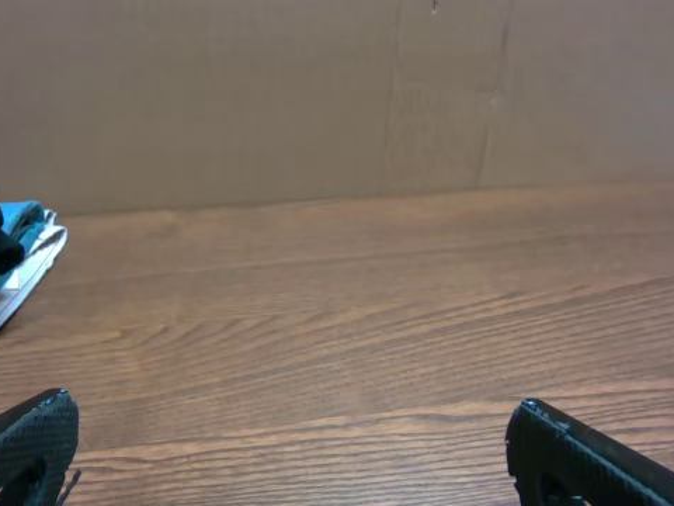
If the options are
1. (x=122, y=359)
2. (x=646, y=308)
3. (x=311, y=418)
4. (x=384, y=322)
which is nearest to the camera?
(x=311, y=418)

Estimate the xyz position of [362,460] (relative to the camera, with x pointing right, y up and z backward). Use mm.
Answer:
(15, -127, -280)

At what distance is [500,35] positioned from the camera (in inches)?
22.84

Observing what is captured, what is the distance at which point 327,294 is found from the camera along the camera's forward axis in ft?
1.422

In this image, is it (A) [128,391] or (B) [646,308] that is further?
(B) [646,308]

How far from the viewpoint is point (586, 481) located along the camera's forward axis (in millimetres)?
75

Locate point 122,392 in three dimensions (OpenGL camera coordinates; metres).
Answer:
(-0.154, -0.101, -0.314)

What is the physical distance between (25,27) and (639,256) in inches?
27.91

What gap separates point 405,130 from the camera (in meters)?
0.610

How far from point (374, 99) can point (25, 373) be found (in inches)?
18.72

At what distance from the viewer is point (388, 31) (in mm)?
545

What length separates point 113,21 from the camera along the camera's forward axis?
0.473 metres

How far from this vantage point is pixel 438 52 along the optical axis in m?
0.571

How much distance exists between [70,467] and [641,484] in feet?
0.977

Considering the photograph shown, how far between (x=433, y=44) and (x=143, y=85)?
349 millimetres

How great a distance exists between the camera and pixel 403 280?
46.2 centimetres

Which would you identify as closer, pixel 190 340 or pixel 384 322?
pixel 190 340

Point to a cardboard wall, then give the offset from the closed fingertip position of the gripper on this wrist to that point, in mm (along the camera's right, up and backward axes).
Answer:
(295, 99), offset (-42, 223, -463)
